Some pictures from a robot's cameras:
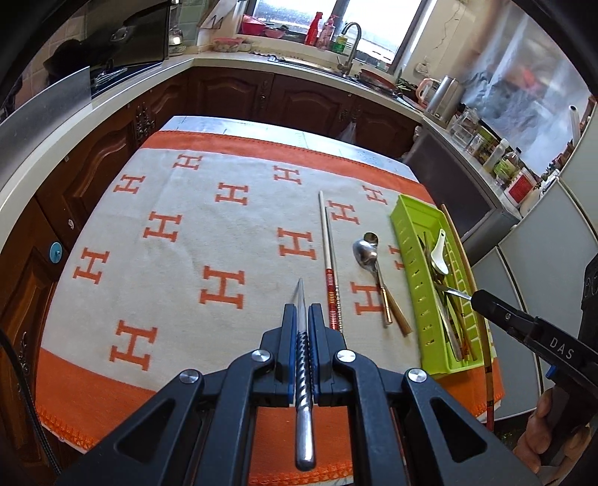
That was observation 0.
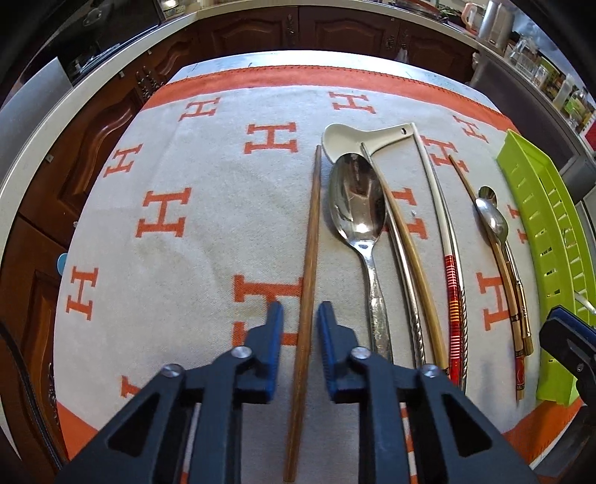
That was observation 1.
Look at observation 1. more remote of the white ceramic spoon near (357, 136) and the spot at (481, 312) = The white ceramic spoon near (357, 136).
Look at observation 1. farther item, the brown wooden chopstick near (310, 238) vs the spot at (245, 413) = The brown wooden chopstick near (310, 238).
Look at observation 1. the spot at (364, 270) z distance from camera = 14 cm.
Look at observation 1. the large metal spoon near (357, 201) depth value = 14 cm.
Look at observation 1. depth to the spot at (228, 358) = 8 cm.
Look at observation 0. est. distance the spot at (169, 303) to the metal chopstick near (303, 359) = 18 cm.
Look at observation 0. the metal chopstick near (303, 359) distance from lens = 9 cm.
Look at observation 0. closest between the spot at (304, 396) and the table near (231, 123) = The spot at (304, 396).
